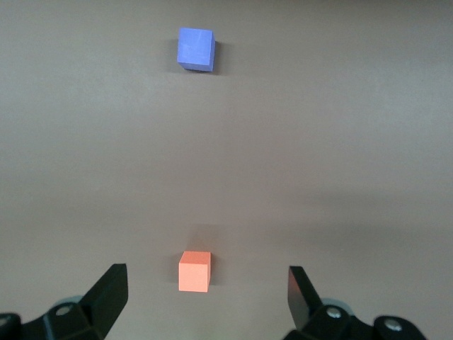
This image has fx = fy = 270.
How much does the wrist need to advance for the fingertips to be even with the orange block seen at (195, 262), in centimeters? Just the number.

39.0

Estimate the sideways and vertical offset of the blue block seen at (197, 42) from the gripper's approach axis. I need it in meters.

left by 0.042, up by 0.250

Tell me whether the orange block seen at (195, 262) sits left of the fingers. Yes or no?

yes

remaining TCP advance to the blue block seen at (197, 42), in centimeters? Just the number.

35.6

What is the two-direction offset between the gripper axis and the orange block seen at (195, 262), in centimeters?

left by 5.4, down by 17.7

